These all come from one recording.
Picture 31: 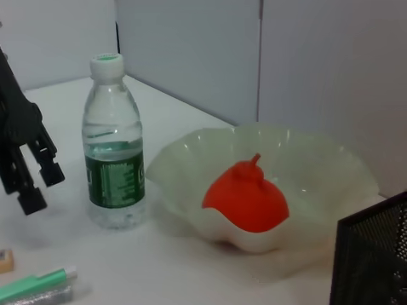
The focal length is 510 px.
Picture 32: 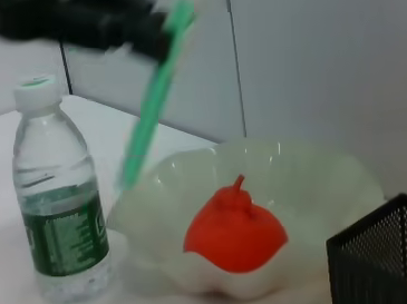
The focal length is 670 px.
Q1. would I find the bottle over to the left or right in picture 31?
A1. Left

